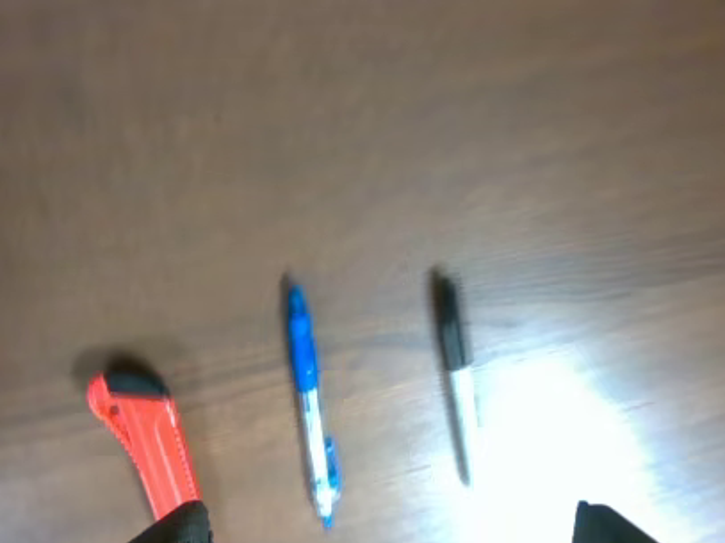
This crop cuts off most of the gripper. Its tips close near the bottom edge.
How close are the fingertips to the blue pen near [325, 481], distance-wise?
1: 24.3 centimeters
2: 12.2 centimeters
1: 24.3 centimeters
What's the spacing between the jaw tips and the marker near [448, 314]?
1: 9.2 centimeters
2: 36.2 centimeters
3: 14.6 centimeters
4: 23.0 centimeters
4: 23.0 centimeters
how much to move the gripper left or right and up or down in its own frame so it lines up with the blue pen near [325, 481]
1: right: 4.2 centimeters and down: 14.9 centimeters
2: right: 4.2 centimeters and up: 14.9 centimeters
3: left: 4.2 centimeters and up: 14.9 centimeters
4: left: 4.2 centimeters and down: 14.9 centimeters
4: left: 4.2 centimeters and down: 14.9 centimeters
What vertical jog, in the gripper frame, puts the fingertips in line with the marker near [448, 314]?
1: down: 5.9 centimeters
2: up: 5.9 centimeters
1: down: 5.9 centimeters
